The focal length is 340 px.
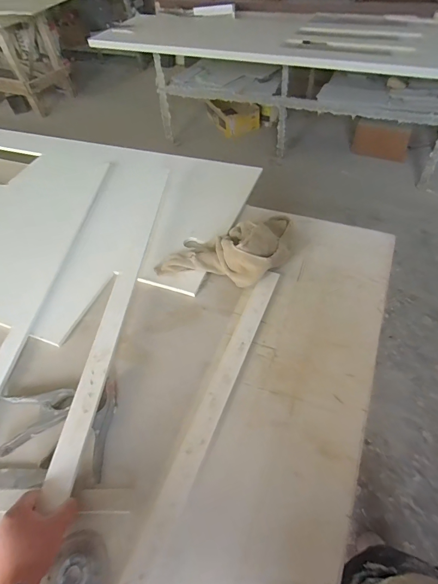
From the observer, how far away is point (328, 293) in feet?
2.44

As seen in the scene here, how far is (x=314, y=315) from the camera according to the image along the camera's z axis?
2.325 feet

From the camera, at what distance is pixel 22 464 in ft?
1.90

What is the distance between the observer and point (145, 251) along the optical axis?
0.80 m

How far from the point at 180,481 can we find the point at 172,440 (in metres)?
0.07

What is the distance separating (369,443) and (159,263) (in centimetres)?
120.0

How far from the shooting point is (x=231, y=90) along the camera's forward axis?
2.54 m

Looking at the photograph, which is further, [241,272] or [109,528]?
[241,272]

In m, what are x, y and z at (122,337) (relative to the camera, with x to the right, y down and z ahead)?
(-0.204, 0.096, 0.725)

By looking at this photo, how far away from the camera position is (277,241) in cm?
77.8

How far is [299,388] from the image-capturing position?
62.9cm

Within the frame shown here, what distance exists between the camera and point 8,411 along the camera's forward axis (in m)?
0.63

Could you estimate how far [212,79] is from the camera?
253.8cm

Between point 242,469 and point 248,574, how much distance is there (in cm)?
13.1

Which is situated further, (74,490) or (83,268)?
(83,268)

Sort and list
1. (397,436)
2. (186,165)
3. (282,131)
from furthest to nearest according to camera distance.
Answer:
(282,131) → (397,436) → (186,165)

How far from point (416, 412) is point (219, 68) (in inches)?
98.26

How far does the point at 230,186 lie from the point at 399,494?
1.28m

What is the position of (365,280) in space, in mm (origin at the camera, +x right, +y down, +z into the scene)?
(325, -26, 766)

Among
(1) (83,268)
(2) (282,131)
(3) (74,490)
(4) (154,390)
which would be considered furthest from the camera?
(2) (282,131)

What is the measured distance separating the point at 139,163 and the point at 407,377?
4.744 ft

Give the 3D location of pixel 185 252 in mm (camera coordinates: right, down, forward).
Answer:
(-79, -93, 810)

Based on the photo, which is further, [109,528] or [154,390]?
[154,390]
